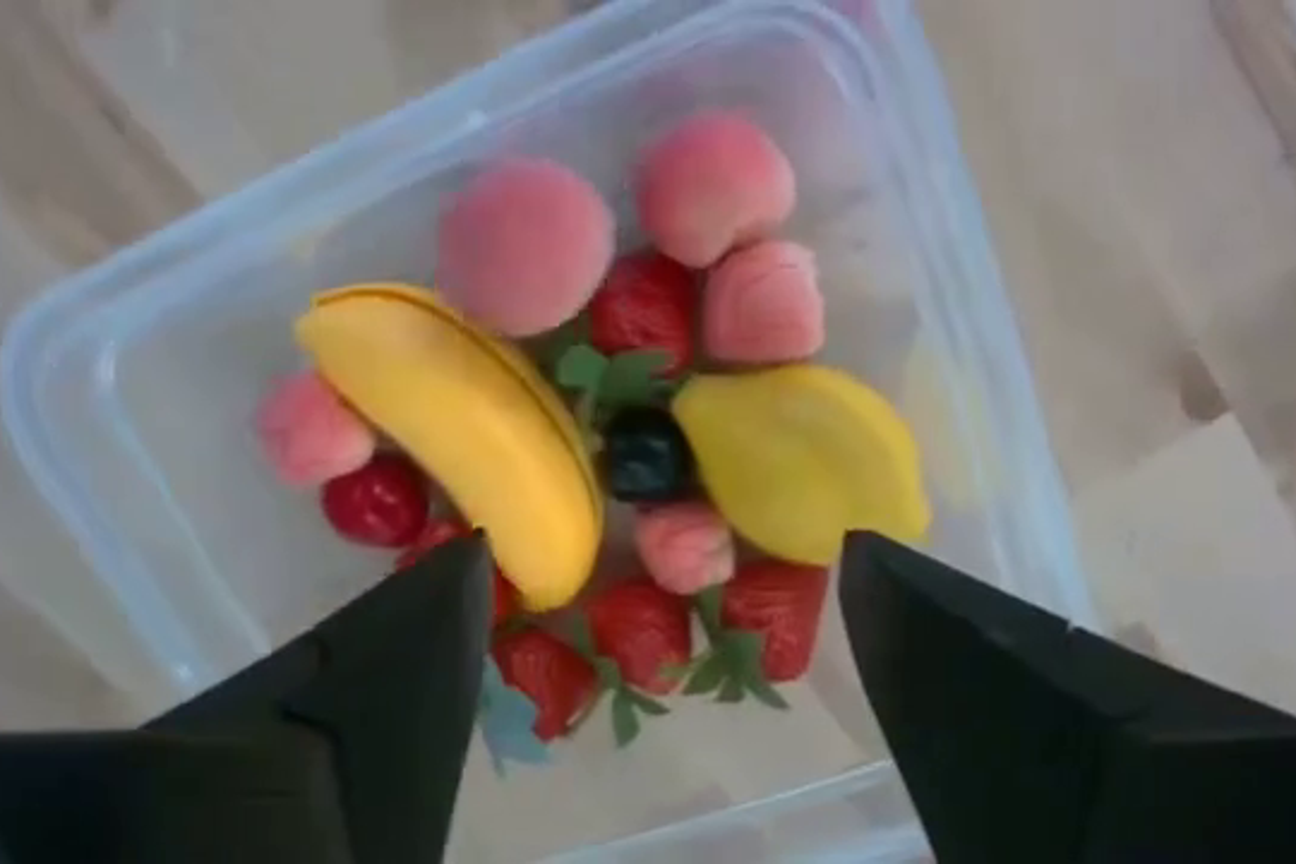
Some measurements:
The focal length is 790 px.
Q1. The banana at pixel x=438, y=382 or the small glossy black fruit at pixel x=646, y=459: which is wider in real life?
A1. banana

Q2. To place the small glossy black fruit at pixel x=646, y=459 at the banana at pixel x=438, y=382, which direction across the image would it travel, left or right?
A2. left

